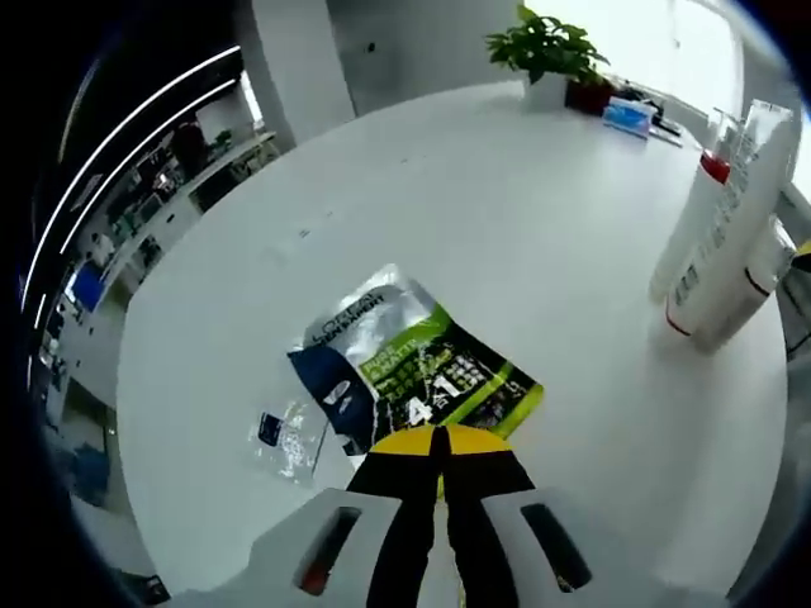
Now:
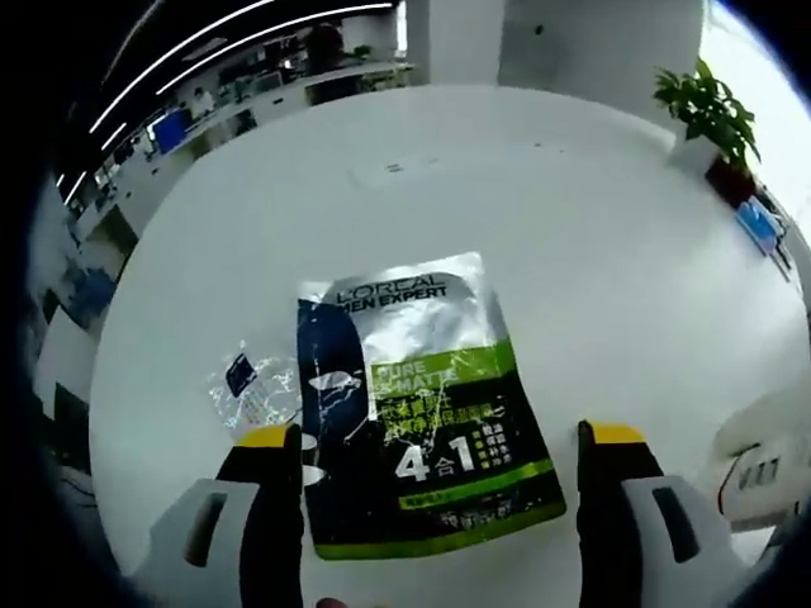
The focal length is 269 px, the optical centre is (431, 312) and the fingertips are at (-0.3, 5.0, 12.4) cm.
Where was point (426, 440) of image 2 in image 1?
[419, 390]
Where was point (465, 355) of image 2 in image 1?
[415, 328]
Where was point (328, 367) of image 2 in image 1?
[331, 385]
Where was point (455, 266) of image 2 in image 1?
[382, 279]
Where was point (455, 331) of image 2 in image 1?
[402, 318]
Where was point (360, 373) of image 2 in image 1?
[354, 375]
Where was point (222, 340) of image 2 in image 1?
[237, 415]
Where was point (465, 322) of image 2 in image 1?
[405, 309]
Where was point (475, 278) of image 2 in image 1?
[399, 279]
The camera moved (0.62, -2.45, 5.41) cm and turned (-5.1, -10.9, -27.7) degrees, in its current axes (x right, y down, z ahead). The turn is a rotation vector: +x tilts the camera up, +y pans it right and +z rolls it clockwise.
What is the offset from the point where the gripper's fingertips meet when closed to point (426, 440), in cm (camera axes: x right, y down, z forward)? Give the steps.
Match in image 1: (419, 390)
Lens distortion: too large to triangulate
Estimated depth ≈ 11.1 cm
Right of the camera ≈ -0.2 cm
Down from the camera ≈ 5.8 cm
From the fingertips = (right, down, depth) - fingertips = (-0.2, 5.8, 11.1) - (-0.3, 5.0, 12.4) = (0.1, 0.8, -1.3) cm
Between the fingers? yes
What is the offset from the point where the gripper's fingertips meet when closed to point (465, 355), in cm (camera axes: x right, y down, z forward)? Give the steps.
Match in image 1: (415, 328)
Lens distortion: small
With the camera's turn undone = (415, 328) rotated by (5.1, 10.9, 27.7) degrees = (464, 308)
Parallax in y = 308 - 355 = -47 px
Pixels from centre = 308 - 312 = -4 px
Depth = (focal length × move down - pixels from centre × move ahead) / parallax = (269 × (-2.45) - (-4) × 5.41) / (-47) = (-659.05 - (-21.64)) / (-47) = -637.41 / (-47) = 13.6 cm
Right of the camera = (x - centre x) × depth / focal length = (465 - 431) × 13.6 / 269 = 1.7 cm
Down from the camera = (y - centre y) × depth / focal length = (355 - 312) × 13.6 / 269 = 2.2 cm
From the fingertips = (right, down, depth) - fingertips = (1.7, 2.2, 13.6) - (-0.3, 5.0, 12.4) = (2.0, -2.8, 1.2) cm
Between the fingers? no
